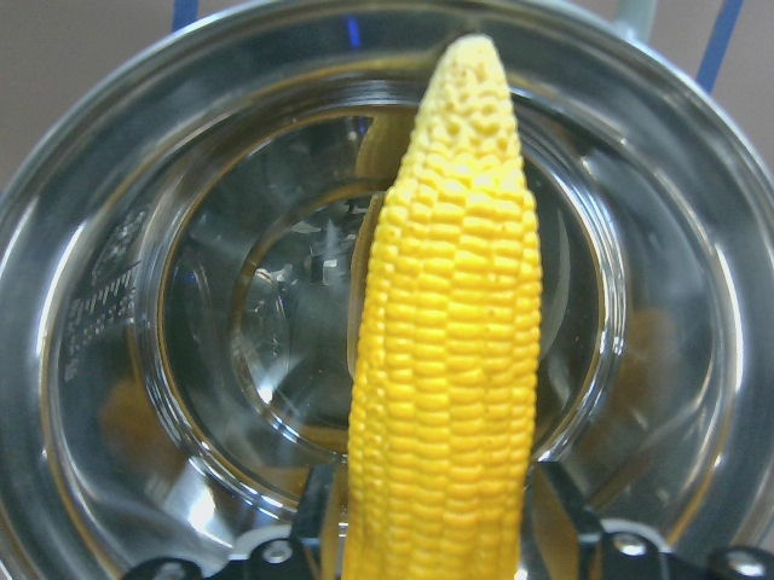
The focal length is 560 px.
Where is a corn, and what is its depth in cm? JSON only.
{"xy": [442, 417], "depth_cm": 12.9}
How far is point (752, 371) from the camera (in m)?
0.17
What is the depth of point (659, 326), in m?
0.20
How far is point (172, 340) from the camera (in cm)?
22.4
